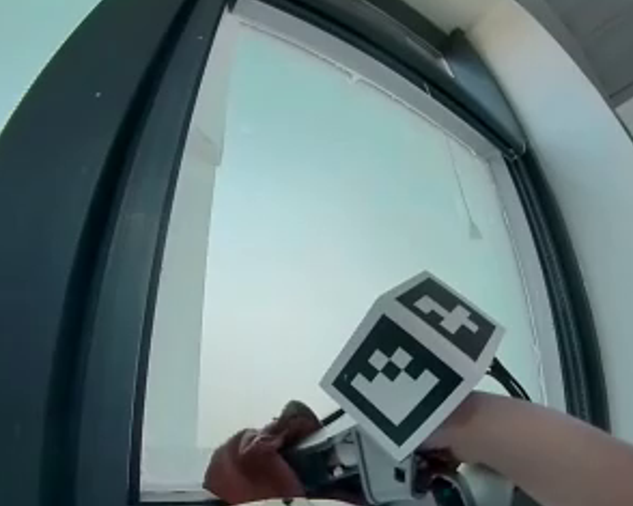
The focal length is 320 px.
the point at <54, 268> vs the point at <550, 304> nearer - the point at <54, 268>
the point at <20, 231> z distance from camera - 14 centimeters
excess range of the point at <263, 104> relative to the point at <130, 285> - 30 centimeters
front-most of the point at <91, 65>, the point at <472, 296> - the point at <91, 65>
